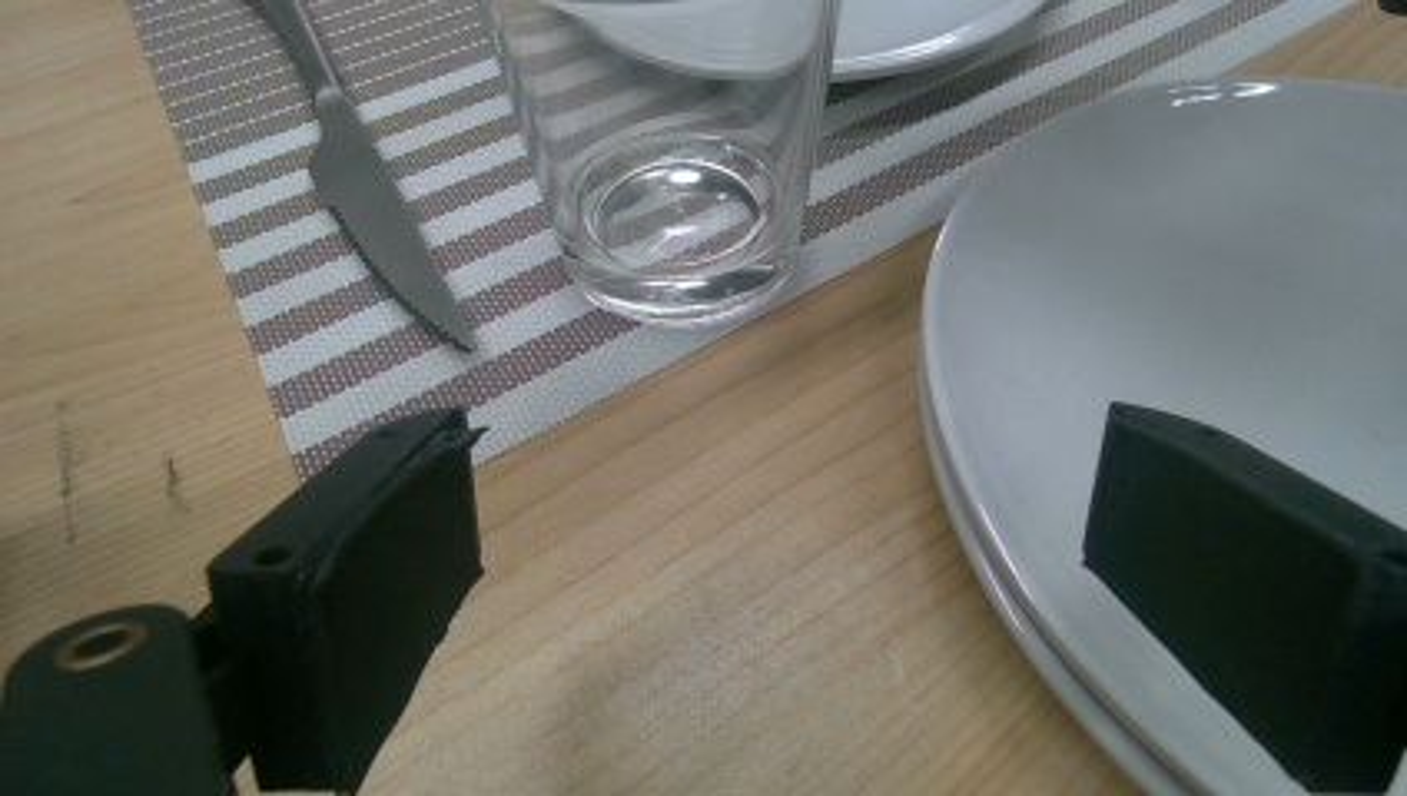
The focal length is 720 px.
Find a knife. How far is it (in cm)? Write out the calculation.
Location: (353, 180)
Endpoints: (319, 195), (384, 162)
Size in pixels = sqrt((384 - 319)^2 + (195 - 162)^2) = 73 px
True size ≈ 2.1 cm
Depth = focal length * true size / size in pixels = 720 * 2.1 / 73 = 20.7 cm
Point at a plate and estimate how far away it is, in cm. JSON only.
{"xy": [1169, 266], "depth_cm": 18.0}
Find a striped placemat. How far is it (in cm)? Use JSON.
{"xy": [360, 369], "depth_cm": 17.5}
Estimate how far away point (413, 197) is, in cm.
21.0
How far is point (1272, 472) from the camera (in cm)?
7.3
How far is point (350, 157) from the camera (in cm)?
21.3
